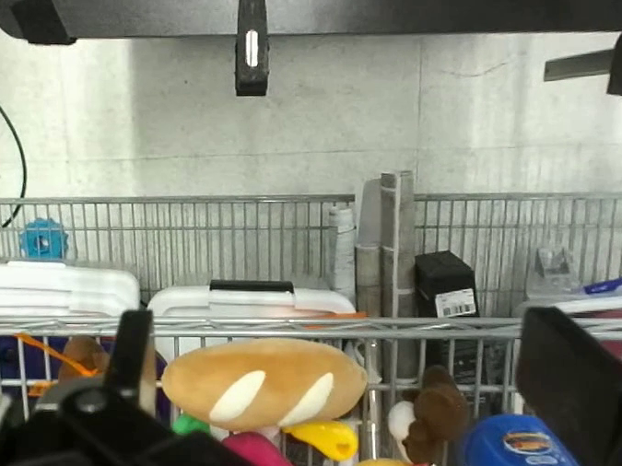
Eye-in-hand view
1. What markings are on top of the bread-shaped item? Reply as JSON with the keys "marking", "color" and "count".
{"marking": "diagonal slashes", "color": "white", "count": 2}
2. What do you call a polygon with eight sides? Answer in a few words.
An octagon
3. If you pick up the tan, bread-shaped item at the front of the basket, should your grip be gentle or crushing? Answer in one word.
Gentle
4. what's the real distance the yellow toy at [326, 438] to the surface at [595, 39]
Approximately 95.6 cm.
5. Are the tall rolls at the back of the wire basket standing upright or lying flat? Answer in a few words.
Standing upright
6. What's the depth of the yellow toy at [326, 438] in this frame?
It's roughly 49.5 cm from the lens.
